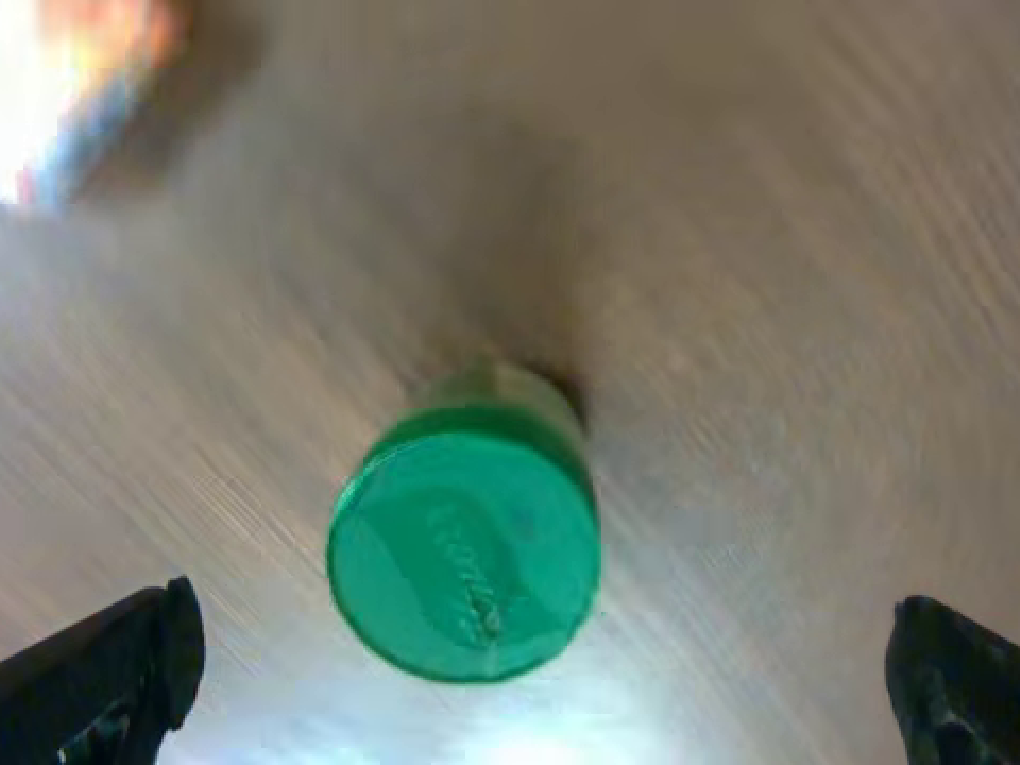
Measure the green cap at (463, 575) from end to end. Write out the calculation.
True size ≈ 6.5 cm
Opposite edges: (463, 404), (463, 681)
Apparent size = 681 - 404 = 277 px
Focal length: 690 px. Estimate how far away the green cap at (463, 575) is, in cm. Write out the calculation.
Distance = focal length × true size / apparent size = 690 × 6.5 / 277 = 16.2 cm
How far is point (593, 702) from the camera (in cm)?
26.5
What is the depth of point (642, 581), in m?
0.25
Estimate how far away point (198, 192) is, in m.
0.23
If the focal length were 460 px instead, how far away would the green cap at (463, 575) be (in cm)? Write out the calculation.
Distance = focal length × true size / apparent size = 460 × 6.5 / 277 = 10.8 cm
